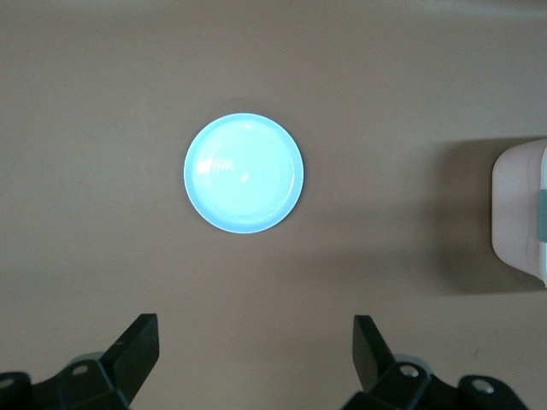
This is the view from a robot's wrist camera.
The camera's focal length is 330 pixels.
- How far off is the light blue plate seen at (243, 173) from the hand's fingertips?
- about 384 millimetres
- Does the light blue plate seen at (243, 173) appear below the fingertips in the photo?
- no
